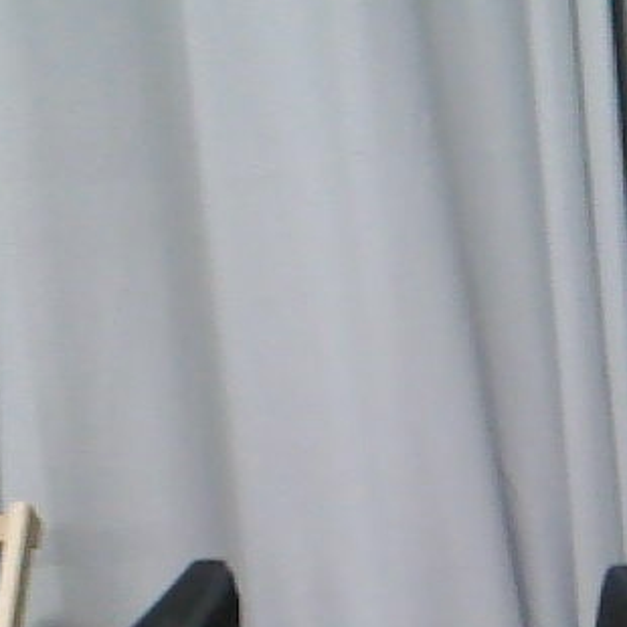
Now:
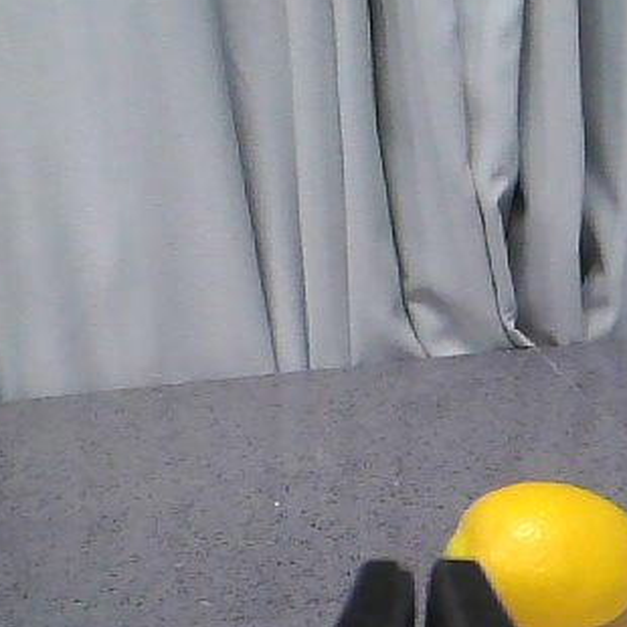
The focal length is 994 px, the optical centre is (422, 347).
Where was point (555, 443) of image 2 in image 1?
out of view
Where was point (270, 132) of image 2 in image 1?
[548, 556]
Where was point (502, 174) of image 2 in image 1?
out of view
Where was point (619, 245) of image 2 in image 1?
out of view
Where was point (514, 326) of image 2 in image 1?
out of view
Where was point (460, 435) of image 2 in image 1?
out of view
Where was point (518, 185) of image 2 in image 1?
out of view
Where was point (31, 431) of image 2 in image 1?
out of view
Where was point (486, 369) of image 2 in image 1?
out of view
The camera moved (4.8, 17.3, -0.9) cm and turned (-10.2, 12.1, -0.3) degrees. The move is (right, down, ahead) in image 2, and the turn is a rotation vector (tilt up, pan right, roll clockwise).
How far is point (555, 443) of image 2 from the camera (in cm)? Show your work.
Same point in image 1: out of view, so can't triangulate
Depth ~ 63.9 cm
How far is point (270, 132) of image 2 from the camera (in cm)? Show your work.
Same point in image 1: (548, 556)
Lens distortion: small
Corrected for the turn = (548, 556) rotated by (10.2, -12.1, 0.3) degrees = (336, 375)
Disparity in y = 375 - 132 = 243 px
Pixels from centre = 375 - 347 = 28 px
Depth = (focal length * move down - pixels from centre * move ahead) / disparity = (994 * 17.3 - 28 * (-0.9)) / 243 = (17196.2 - (-25.2)) / 243 = 17221.4 / 243 = 70.9 cm
